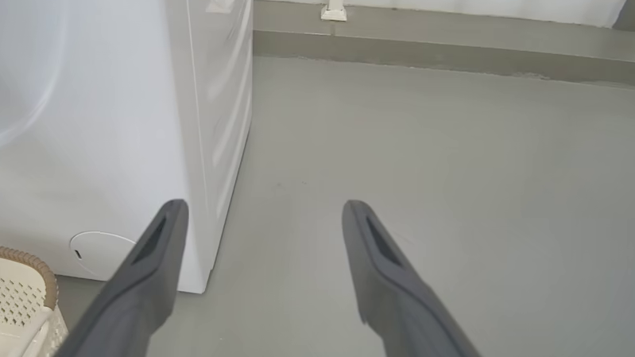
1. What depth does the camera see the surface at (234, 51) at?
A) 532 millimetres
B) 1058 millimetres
A)
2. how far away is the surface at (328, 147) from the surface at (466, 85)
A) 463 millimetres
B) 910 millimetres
A)
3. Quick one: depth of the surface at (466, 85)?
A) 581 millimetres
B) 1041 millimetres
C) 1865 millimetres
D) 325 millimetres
B)
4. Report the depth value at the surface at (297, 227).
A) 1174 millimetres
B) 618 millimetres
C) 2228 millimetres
B)
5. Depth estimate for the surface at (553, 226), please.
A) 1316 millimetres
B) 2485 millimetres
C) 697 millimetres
C)
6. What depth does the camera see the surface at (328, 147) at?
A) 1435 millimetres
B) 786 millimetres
B)
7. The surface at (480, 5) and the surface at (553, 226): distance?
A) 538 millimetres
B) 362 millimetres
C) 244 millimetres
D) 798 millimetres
D)
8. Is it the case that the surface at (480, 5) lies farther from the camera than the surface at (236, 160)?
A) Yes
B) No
A)
